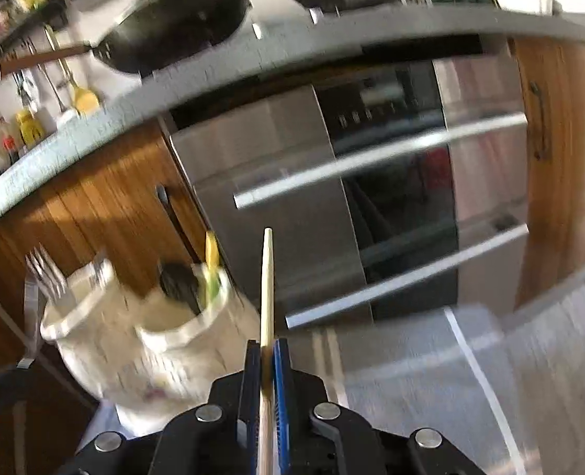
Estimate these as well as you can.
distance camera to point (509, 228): 527 mm
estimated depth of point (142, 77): 535 mm
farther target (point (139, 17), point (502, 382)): point (139, 17)
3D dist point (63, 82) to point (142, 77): 411 mm
